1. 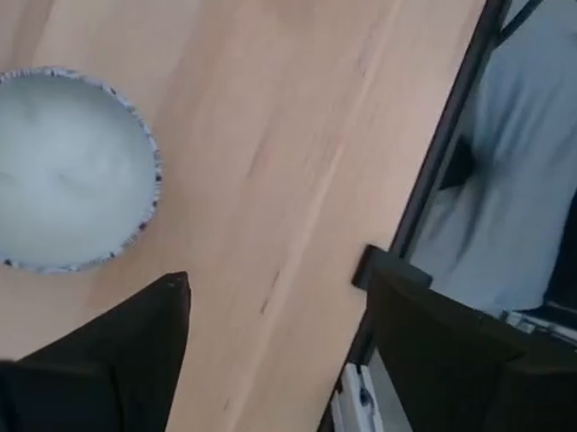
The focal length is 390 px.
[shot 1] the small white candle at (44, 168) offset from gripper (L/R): left: 7.1 centimetres
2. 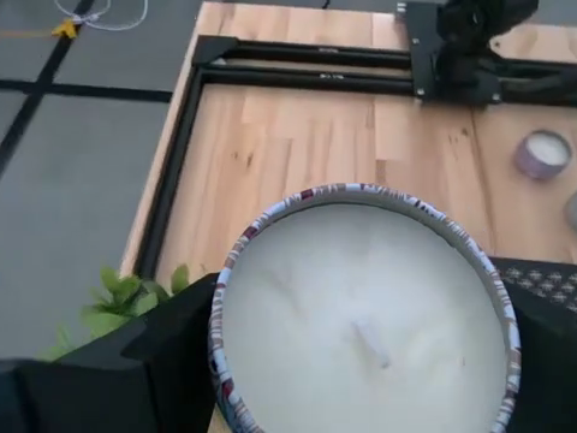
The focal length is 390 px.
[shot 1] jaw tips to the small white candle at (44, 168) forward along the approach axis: 1.8 centimetres
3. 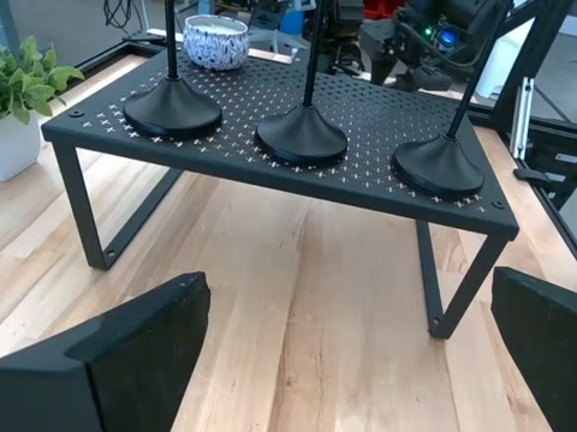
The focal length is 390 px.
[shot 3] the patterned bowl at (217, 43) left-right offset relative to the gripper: left: 10.5 centimetres
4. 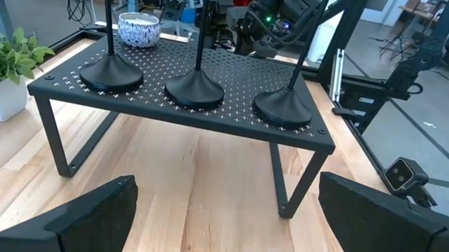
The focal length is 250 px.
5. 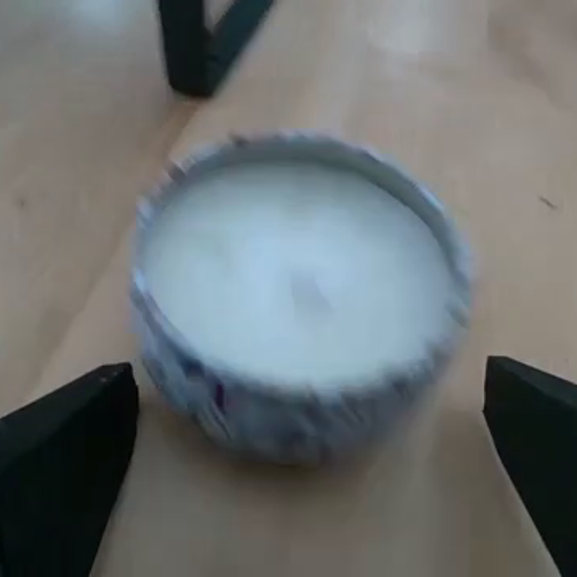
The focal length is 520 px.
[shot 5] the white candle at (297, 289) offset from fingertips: left: 0.5 centimetres, up: 2.2 centimetres, back: 0.4 centimetres
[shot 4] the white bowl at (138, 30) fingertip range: 32.1 centimetres
